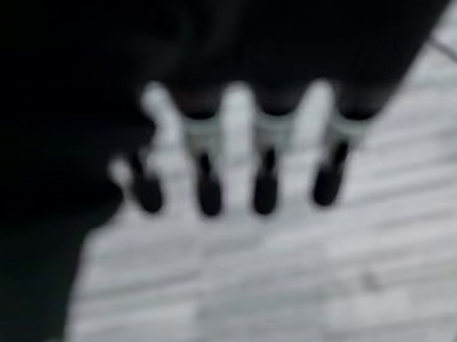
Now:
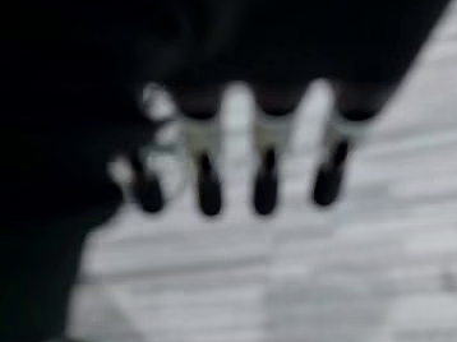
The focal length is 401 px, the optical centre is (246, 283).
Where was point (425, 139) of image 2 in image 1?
hidden
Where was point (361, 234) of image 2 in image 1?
[286, 242]
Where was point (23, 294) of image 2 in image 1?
on the gripper
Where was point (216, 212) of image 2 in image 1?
on the gripper
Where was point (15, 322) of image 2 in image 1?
on the gripper
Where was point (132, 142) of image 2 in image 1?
on the gripper
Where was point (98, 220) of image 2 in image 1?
on the gripper
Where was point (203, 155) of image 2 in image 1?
on the gripper
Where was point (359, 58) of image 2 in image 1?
on the gripper
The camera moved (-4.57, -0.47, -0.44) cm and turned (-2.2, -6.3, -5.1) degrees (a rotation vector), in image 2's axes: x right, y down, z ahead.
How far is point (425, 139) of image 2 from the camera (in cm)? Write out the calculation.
In image 1: hidden, so can't triangulate
Depth by eye ≈ 71.5 cm
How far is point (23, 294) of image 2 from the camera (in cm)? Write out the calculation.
In image 1: it moves with the camera, so can't triangulate
Depth by eye ≈ 8.9 cm
